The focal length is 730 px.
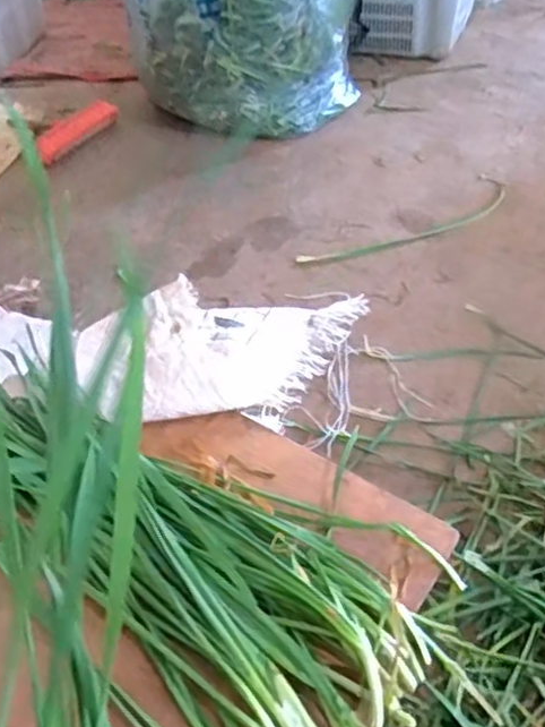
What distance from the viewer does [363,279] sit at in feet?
4.412

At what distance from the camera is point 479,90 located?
1881mm

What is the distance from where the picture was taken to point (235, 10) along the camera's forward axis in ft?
5.124

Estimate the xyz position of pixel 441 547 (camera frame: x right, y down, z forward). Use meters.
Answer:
(0.124, 0.135, 0.556)

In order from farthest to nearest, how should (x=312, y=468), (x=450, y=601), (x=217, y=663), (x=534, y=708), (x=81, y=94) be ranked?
(x=81, y=94) → (x=450, y=601) → (x=534, y=708) → (x=312, y=468) → (x=217, y=663)

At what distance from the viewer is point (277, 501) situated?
0.579 meters

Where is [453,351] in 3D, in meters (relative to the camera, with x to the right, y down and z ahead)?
(0.288, -0.020, 1.183)

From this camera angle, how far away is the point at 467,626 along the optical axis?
0.847 metres

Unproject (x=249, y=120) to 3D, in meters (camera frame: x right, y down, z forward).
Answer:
(-0.055, -0.575, 1.708)

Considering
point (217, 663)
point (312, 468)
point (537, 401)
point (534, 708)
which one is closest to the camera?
point (217, 663)

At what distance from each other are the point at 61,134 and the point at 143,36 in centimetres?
30.7

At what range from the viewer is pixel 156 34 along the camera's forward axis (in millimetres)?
1607

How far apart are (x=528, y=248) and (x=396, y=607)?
1021 mm

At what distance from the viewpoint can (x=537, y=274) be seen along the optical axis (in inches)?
51.41

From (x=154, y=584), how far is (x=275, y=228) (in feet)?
3.466

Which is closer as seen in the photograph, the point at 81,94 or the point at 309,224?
the point at 309,224

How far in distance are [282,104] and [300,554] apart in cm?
139.1

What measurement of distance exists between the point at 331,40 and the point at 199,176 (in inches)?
17.82

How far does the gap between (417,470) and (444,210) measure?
660 mm

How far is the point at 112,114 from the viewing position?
174.1cm

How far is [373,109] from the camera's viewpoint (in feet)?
5.948

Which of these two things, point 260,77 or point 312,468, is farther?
point 260,77
